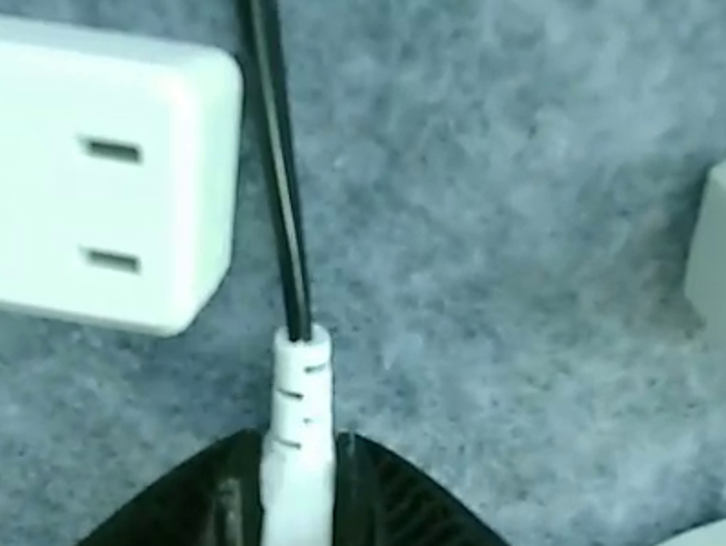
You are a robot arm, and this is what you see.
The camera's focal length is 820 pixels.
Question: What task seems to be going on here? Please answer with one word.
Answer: Plugging

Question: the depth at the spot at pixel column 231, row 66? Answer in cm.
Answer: 9.9cm

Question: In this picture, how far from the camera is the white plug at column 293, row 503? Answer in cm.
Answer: 11.0cm

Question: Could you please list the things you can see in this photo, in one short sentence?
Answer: There is a white outlet block, a dark cable with a white plug, black gripper fingers, and parts of pale objects at the right edge.

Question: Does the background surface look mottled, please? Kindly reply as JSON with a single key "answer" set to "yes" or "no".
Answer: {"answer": "yes"}

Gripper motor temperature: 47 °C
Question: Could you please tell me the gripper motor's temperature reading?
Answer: It reads 47 °C.

